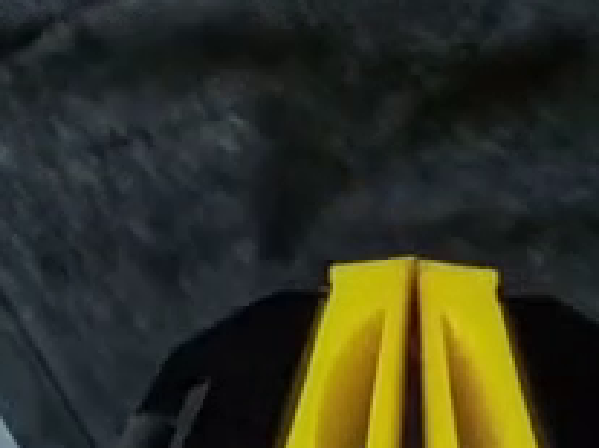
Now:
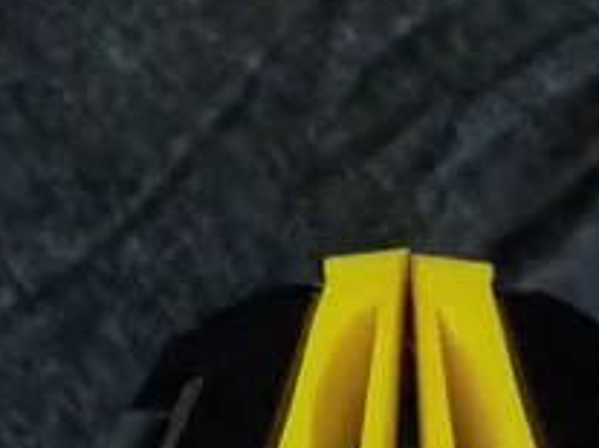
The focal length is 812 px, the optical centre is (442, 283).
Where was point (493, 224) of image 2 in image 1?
out of view
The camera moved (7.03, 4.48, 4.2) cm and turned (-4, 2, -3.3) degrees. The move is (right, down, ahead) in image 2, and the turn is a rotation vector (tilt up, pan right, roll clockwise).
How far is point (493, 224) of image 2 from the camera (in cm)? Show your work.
Same point in image 1: out of view, so can't triangulate
Depth ≈ 17.1 cm
